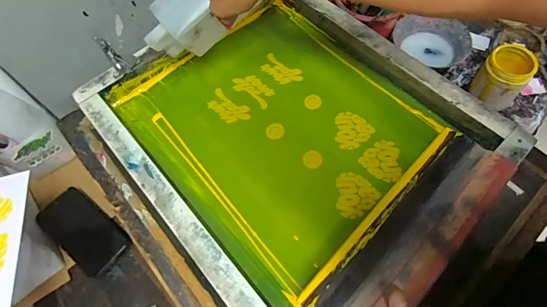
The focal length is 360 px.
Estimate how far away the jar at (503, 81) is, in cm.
69.3
